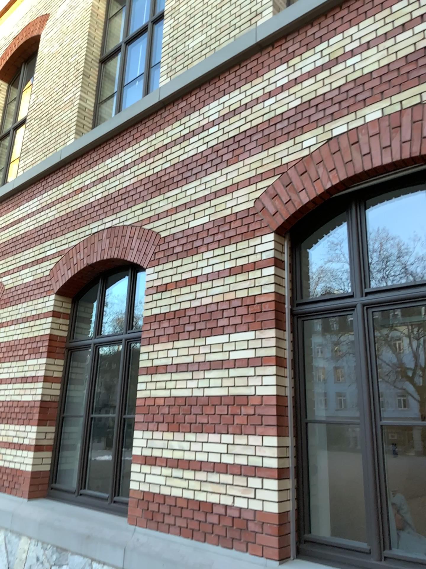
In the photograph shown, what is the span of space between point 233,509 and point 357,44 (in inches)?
143

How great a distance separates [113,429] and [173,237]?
2.03 m

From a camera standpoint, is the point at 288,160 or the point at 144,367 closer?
the point at 288,160

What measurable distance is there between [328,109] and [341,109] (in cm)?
12

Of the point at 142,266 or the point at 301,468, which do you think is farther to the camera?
the point at 142,266

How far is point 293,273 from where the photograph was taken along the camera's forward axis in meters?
4.12

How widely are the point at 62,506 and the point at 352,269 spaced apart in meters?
3.67

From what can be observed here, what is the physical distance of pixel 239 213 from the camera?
4059 millimetres

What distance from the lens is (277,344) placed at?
3.56 meters

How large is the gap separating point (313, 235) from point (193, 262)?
1.09 metres

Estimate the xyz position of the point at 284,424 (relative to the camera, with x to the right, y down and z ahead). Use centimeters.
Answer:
(52, 105, 338)

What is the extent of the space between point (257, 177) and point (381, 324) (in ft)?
6.15

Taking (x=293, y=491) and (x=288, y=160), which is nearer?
(x=293, y=491)

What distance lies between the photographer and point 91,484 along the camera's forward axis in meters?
4.78

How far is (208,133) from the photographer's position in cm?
461

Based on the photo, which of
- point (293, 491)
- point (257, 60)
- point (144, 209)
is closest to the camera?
point (293, 491)

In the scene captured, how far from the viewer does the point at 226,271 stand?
157 inches

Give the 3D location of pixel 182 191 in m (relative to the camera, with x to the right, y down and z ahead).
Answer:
(-0.30, -0.86, 4.64)

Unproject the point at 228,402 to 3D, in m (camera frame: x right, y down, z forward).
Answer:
(0.13, 0.96, 3.67)

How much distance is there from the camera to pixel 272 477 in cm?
330

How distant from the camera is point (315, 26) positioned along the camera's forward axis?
398 cm

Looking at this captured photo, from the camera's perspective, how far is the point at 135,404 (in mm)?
4359

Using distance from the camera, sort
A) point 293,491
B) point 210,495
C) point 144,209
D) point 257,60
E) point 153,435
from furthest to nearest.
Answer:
point 144,209 → point 257,60 → point 153,435 → point 210,495 → point 293,491
